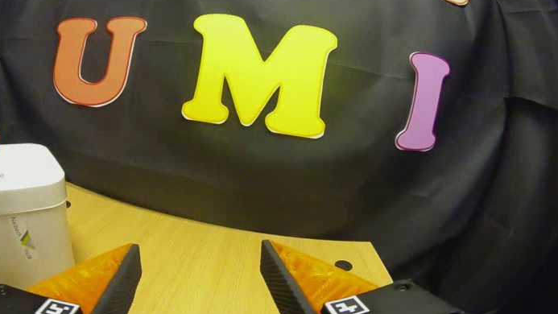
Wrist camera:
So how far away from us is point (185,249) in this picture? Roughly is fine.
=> 57 centimetres
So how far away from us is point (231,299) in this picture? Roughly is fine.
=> 46 centimetres
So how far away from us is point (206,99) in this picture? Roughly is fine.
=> 60 centimetres
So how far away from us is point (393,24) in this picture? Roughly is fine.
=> 60 centimetres
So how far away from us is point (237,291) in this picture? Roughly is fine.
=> 49 centimetres
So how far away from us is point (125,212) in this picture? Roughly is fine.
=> 64 centimetres
